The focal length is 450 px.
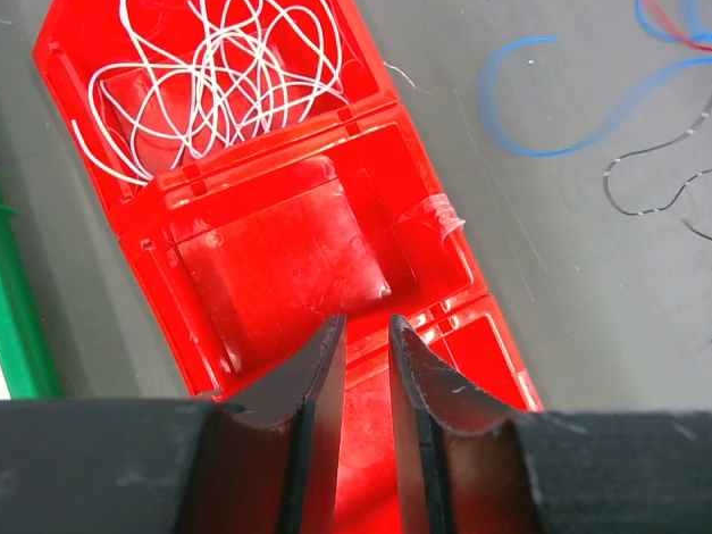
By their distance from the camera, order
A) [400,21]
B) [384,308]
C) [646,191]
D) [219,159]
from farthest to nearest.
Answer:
[646,191]
[400,21]
[384,308]
[219,159]

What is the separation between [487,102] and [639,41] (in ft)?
0.56

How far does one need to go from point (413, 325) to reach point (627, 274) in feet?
0.77

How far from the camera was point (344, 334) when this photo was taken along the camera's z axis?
13.3cm

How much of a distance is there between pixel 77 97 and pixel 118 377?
17.1 cm

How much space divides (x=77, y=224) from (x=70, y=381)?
100 millimetres

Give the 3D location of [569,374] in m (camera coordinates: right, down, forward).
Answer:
(0.170, 0.085, 0.348)

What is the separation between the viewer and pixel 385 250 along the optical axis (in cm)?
32.5

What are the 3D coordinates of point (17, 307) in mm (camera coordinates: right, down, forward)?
(-182, 22, 238)

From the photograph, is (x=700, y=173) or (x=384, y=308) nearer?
(x=384, y=308)

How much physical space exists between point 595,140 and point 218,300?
0.33 m

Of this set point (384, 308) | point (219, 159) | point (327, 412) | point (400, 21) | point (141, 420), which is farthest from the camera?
point (400, 21)

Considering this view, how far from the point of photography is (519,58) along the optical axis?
366 millimetres

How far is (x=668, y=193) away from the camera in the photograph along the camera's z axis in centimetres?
38.3

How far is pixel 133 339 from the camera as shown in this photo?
287 millimetres

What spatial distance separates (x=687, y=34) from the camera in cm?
40.5

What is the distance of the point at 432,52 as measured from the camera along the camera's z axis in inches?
13.80

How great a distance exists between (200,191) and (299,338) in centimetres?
12.4

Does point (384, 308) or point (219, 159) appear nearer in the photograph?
point (219, 159)

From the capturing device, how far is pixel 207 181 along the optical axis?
23.0 cm

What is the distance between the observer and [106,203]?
259 mm

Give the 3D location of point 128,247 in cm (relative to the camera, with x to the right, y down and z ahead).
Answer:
(-13.0, -1.1, 25.4)

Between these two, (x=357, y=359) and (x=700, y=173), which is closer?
(x=357, y=359)
